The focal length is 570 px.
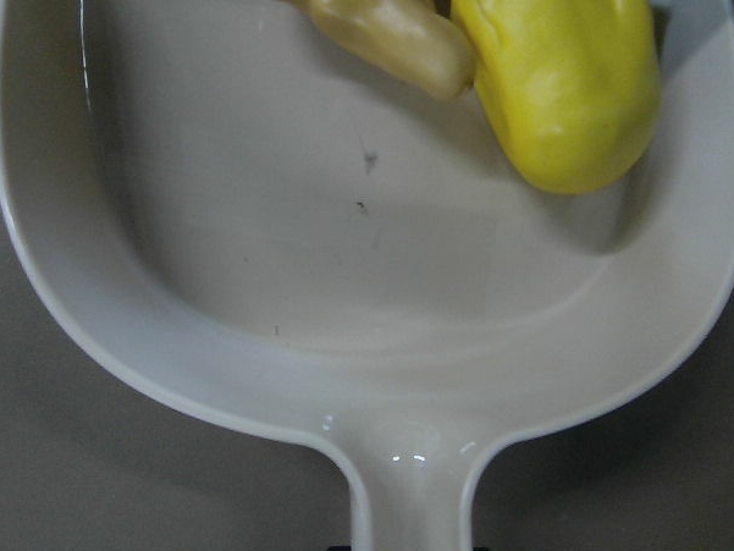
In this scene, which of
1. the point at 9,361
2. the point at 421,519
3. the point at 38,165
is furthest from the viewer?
the point at 9,361

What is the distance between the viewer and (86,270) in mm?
172

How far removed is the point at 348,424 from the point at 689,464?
0.139m

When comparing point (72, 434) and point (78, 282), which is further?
point (72, 434)

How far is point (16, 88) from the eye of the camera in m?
0.163

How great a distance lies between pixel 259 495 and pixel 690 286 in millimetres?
162

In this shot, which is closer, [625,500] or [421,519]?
[421,519]

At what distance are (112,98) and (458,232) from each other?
13.1cm

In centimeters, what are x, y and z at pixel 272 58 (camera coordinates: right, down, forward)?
(-3.4, -7.9, 20.6)

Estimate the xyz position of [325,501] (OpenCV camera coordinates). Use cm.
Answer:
(-1.5, 8.0, 20.0)

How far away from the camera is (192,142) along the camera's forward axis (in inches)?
7.91

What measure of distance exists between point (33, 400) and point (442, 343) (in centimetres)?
14.3

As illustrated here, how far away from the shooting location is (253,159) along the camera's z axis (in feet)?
0.666

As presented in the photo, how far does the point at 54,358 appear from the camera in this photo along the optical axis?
0.196m

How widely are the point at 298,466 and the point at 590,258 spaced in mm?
130

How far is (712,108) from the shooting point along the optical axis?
0.194 m

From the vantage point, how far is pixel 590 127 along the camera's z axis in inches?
6.49

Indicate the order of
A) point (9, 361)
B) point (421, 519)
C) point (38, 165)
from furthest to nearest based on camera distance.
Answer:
1. point (9, 361)
2. point (38, 165)
3. point (421, 519)

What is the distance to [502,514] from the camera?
20.5 centimetres

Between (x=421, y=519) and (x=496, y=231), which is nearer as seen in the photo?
(x=421, y=519)

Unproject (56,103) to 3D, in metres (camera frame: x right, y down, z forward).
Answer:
(-0.099, -0.055, 0.181)

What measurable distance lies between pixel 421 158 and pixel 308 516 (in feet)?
0.440

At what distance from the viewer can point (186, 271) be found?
198 millimetres
